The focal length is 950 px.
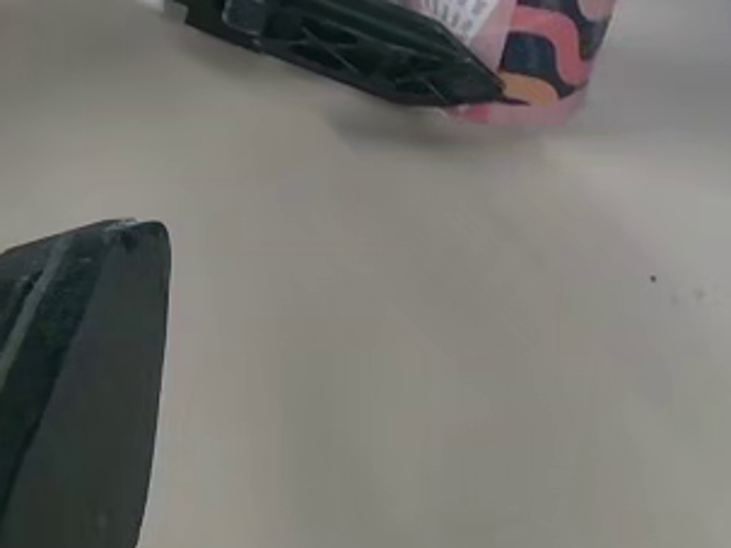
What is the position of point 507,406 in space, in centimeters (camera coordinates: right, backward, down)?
(3.4, -22.7, 3.1)

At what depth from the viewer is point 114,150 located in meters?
0.271

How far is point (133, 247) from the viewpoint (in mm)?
85

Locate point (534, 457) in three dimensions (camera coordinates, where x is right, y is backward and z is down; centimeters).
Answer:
(3.9, -21.9, 4.1)

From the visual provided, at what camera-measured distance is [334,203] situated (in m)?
0.268

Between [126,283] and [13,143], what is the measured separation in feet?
0.672

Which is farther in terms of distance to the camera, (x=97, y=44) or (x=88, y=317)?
(x=97, y=44)

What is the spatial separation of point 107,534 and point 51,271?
0.069ft

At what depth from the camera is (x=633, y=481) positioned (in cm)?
21.8

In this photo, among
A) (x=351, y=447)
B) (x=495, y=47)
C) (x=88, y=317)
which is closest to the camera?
(x=88, y=317)

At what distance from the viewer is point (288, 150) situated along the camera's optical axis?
28.0 cm

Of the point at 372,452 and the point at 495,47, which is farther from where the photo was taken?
the point at 495,47

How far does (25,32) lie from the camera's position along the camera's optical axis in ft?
0.994

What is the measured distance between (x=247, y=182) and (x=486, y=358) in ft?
0.280

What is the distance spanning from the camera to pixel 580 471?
21.7 cm

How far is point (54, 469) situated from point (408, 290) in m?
0.186

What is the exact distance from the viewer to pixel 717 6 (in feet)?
1.244

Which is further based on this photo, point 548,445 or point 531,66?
point 531,66

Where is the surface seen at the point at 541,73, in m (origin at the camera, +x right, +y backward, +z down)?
(0.054, -0.283, -0.062)

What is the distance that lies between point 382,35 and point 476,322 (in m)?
0.089

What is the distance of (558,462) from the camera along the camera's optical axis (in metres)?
0.219

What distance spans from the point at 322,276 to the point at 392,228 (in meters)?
0.028

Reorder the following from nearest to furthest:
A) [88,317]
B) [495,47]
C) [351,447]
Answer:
[88,317], [351,447], [495,47]
